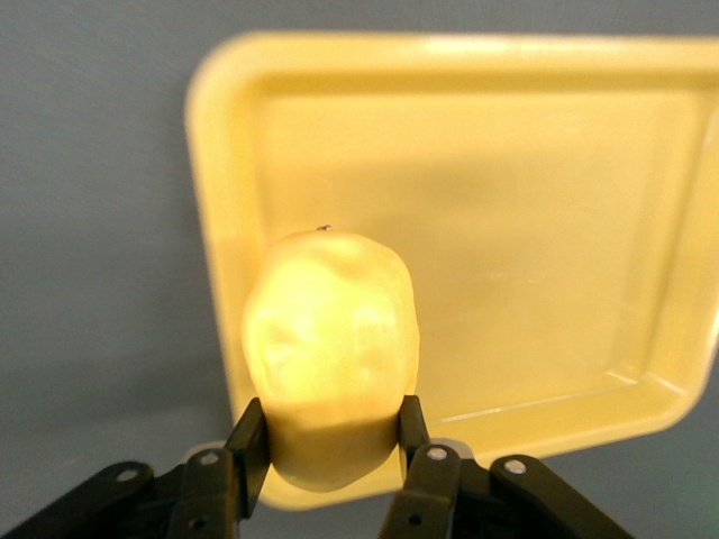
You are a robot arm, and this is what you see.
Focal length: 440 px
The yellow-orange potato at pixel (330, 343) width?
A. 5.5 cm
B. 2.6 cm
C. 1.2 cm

A

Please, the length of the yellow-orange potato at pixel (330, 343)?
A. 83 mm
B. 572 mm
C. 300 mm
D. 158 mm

A

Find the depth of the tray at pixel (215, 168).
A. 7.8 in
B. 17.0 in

A

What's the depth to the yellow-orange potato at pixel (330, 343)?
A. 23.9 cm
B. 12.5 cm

B

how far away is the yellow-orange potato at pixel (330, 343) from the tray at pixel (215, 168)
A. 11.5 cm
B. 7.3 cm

A

